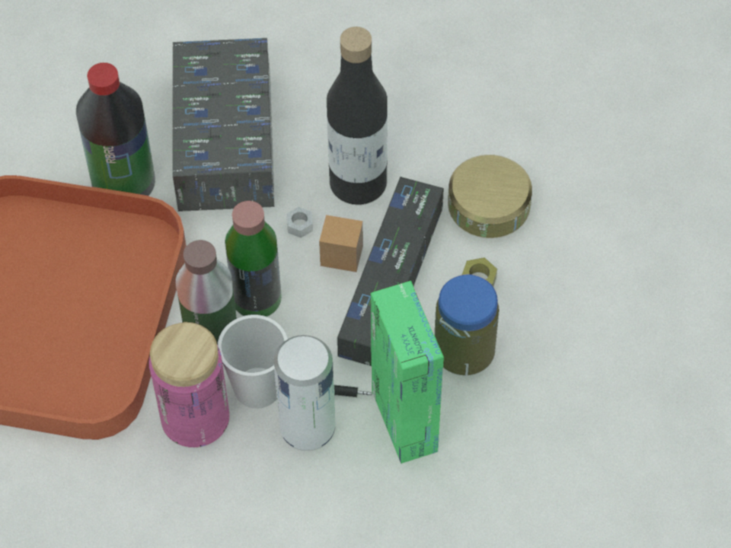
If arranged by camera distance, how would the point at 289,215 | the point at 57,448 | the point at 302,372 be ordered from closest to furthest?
the point at 302,372 → the point at 57,448 → the point at 289,215

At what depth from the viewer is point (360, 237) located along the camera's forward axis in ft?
6.24

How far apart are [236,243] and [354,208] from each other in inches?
7.94

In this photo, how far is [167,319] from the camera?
1.89 m

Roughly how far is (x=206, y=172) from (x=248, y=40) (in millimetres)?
172

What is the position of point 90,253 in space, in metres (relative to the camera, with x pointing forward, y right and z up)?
(1.931, -0.277, 0.020)

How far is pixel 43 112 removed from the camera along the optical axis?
6.660 ft

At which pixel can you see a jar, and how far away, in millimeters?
[189,384], 1712 millimeters

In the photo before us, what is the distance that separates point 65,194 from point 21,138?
10.3 centimetres

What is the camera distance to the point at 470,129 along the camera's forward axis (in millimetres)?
2015

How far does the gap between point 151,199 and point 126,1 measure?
29.4cm

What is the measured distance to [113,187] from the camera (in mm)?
1934

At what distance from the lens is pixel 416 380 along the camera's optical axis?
1.68 meters

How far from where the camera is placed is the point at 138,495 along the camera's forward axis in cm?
179.0

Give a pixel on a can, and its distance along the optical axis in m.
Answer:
(305,392), 1.713 m

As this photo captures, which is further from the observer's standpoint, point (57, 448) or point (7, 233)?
point (7, 233)

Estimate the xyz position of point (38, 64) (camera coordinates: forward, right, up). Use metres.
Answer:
(2.064, -0.352, 0.226)

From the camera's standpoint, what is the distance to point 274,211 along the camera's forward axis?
1960 millimetres

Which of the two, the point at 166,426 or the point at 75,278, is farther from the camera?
the point at 75,278
